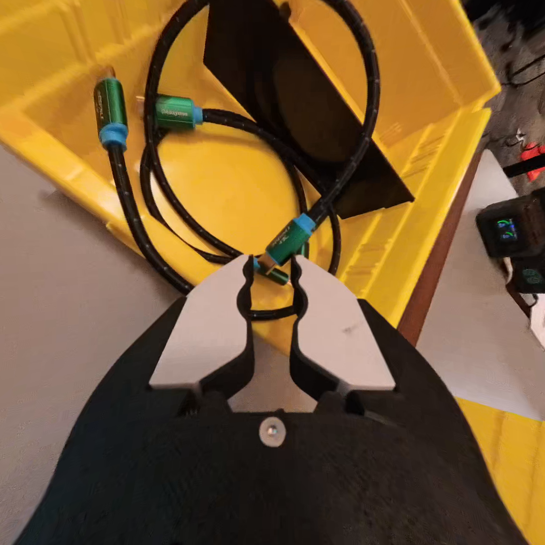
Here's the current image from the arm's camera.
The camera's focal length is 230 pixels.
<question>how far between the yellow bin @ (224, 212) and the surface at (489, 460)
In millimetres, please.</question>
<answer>That's roughly 344 millimetres.</answer>
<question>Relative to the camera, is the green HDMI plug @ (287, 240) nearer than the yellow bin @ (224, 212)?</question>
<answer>yes</answer>
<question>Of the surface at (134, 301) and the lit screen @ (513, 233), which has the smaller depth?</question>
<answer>The surface at (134, 301) is in front.</answer>
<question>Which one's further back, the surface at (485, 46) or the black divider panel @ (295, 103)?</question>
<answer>The surface at (485, 46), by depth.</answer>
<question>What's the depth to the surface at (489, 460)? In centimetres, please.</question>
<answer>About 22.2 centimetres from the camera.</answer>
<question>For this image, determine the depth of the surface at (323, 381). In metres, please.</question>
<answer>That's 0.068 metres.</answer>
